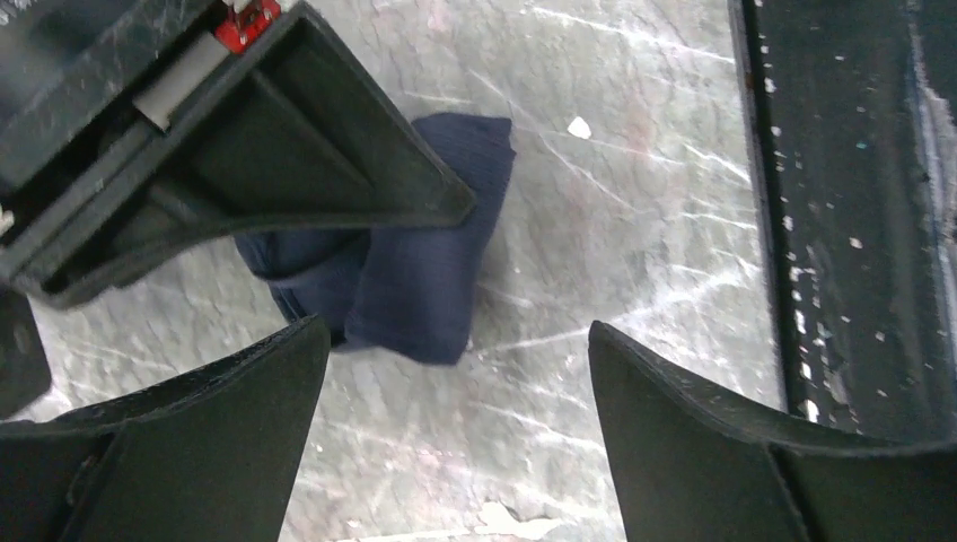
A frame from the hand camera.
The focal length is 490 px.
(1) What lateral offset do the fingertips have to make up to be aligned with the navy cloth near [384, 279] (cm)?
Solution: left: 2.7
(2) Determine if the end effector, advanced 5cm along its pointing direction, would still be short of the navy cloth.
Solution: No.
